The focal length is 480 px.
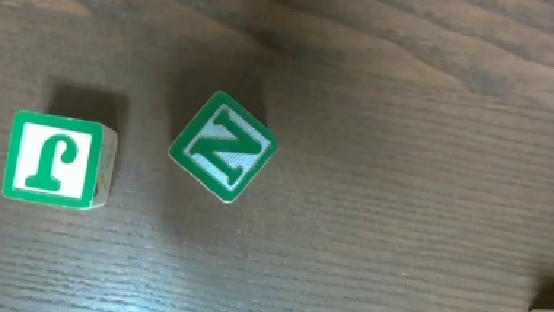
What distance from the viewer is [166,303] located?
7.40 inches

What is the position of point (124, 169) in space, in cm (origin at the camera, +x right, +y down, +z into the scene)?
(-6.2, 0.6, 18.8)

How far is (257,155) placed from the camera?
167mm

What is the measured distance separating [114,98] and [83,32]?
2.9cm

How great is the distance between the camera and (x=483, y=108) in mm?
214

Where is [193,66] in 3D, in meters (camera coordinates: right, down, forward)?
(-0.035, -0.036, 0.194)

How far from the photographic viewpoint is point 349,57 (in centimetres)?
20.5

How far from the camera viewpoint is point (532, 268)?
0.705 feet

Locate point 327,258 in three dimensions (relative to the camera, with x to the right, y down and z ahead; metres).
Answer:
(0.021, 0.043, 0.200)

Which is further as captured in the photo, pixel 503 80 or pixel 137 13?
pixel 503 80

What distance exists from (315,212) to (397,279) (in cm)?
4.6

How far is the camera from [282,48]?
20.1 cm

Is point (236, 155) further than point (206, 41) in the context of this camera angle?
No

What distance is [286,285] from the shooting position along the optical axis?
7.74 inches

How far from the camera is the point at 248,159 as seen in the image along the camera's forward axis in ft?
0.544

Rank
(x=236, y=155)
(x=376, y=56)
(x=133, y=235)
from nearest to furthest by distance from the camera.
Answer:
(x=236, y=155)
(x=133, y=235)
(x=376, y=56)

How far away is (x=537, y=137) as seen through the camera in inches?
8.58

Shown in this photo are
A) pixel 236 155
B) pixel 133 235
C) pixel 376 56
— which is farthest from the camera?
pixel 376 56

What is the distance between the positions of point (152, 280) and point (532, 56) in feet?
0.630

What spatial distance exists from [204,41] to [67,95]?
5.9 cm

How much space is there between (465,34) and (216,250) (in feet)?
0.467

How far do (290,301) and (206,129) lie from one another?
8.3 centimetres
